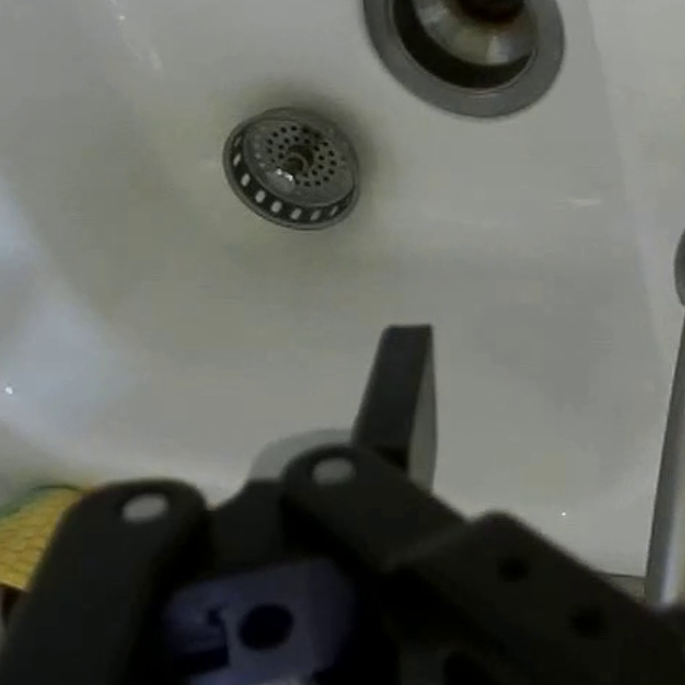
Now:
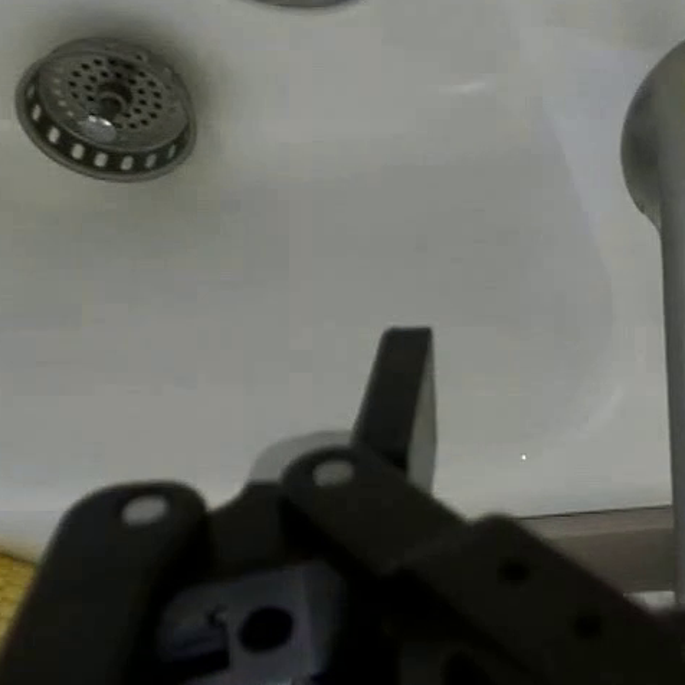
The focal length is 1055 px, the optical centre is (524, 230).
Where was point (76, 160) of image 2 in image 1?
[258, 203]
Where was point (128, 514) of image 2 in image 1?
on the gripper
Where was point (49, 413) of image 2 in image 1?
[192, 399]
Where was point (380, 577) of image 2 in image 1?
on the gripper
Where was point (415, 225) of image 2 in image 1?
[517, 308]
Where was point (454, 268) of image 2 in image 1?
[541, 348]
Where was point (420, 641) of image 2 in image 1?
on the gripper
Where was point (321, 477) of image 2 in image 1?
on the gripper
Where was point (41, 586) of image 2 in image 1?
on the gripper
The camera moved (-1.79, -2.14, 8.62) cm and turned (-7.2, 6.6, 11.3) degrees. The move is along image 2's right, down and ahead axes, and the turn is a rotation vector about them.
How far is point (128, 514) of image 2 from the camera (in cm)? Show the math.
Match in image 1: it moves with the camera, so can't triangulate
Depth ~ 10.6 cm
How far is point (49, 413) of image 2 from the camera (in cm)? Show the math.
Match in image 1: (192, 399)
Lens distortion: small
With the camera's turn undone = (192, 399) rotated by (7.2, -6.6, -11.3) degrees = (88, 345)
Parallax in y = 345 - 413 = -68 px
Pixels from centre = 345 - 230 = 115 px
Depth = (focal length * move down - pixels from centre * move ahead) / parallax = (1055 * (-2.14) - 115 * 8.62) / (-68) = (-2257.7 - 991.3) / (-68) = -3249 / (-68) = 47.8 cm
